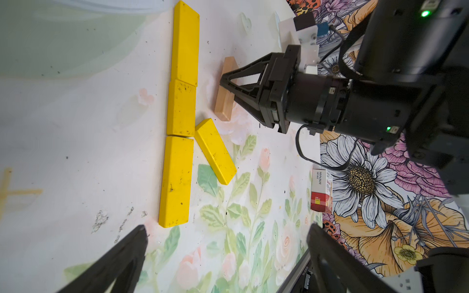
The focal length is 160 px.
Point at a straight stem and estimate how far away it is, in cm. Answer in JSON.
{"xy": [181, 107], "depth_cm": 18.5}
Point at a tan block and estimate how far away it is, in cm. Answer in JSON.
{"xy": [225, 105], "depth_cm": 23.6}
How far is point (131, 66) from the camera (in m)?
0.158
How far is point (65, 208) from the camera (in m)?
0.122
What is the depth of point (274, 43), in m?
0.397
